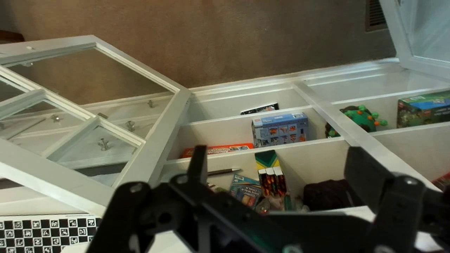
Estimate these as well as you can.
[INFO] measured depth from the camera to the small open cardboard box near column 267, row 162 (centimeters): 65.3
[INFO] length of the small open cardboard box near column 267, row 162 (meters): 0.122
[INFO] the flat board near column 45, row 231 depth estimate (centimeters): 56.8
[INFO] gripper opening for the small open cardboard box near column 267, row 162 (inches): 2.4
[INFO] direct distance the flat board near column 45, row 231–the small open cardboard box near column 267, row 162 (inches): 20.8
